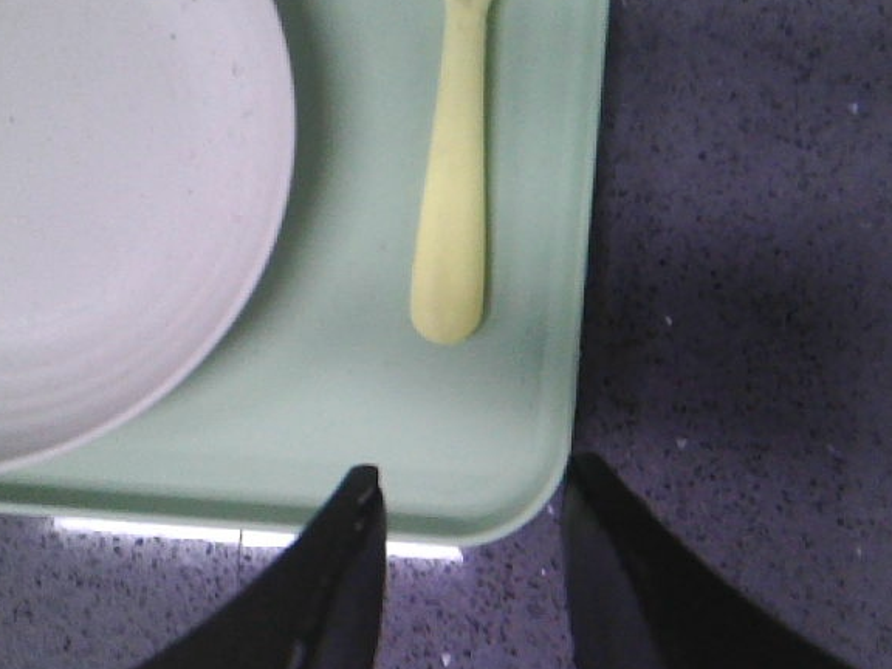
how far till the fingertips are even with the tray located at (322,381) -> roughly 114 mm
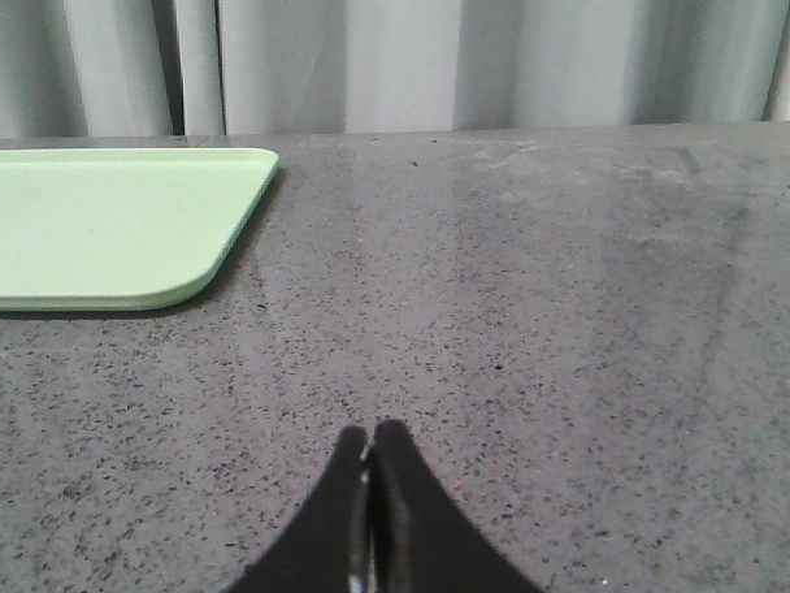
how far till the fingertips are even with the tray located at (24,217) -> roughly 327 mm
